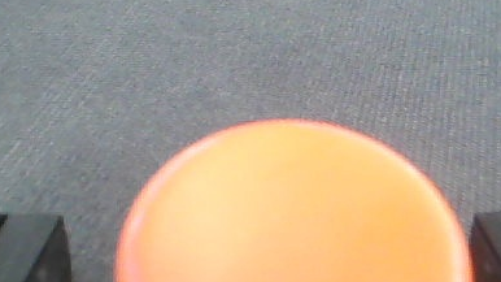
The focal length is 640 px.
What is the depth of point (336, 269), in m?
0.08
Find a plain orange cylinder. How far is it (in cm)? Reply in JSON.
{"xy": [295, 273], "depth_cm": 7.7}
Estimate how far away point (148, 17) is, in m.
0.22
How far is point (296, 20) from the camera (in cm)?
22.6
